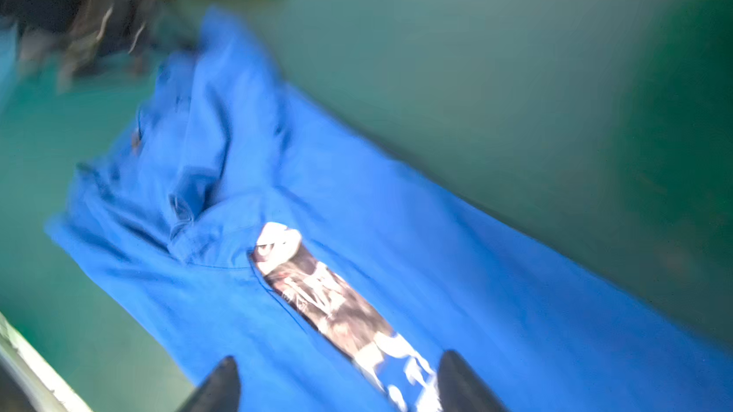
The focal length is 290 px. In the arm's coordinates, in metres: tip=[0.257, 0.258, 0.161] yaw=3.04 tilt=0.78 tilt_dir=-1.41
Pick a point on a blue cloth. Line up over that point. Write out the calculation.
Blue cloth: pixel (630, 398)
Where the gripper would land: (376, 328)
Offset right in the image ≈ 0.160 m
Offset up in the image ≈ -0.038 m
Image right, in the arm's axes = (cos(yaw), sin(yaw)) = (cos(3.04), sin(3.04)) = (-0.995, 0.101)
Image up, in the arm's axes = (-sin(yaw), cos(yaw)) = (-0.101, -0.995)
Move = offset right × image right + offset up × image up = 0.160 × (-0.995, 0.101) + (-0.038) × (-0.101, -0.995) = (-0.155, 0.054) m
Target = tip + move = (0.257, 0.258) + (-0.155, 0.054) = (0.102, 0.312) m
Length of the move = √((-0.155)² + 0.054²) = 0.164 m
Already lined up (within 0.02 m)? 0.164 ≥ 0.02, so no
